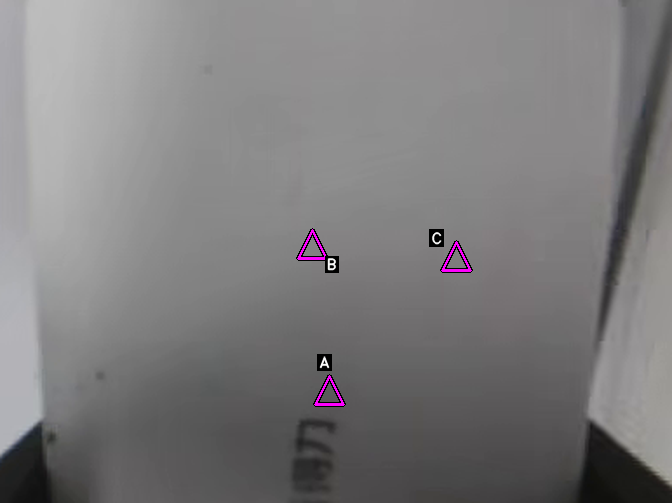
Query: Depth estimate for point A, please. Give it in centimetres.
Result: around 9.4 cm
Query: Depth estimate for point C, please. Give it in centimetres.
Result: around 9.2 cm
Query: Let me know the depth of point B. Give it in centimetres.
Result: around 9.1 cm
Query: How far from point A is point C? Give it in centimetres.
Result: around 2.0 cm
